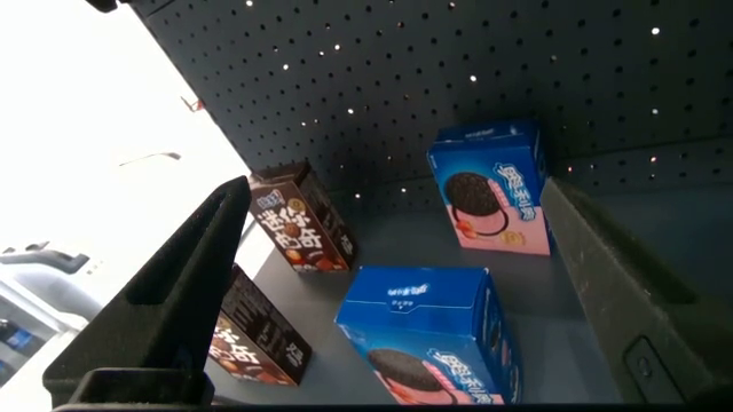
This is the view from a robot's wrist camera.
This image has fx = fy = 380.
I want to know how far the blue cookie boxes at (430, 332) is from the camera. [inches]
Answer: Somewhere near 8.6 inches.
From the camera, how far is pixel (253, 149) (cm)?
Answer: 55.4 centimetres from the camera.
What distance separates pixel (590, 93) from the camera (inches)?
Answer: I'd estimate 13.9 inches.
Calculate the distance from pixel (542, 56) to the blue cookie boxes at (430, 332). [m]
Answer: About 0.275 metres apart.
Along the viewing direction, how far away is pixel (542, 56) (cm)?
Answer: Roughly 34.4 centimetres from the viewpoint.
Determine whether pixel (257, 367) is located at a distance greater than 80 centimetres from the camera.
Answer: No
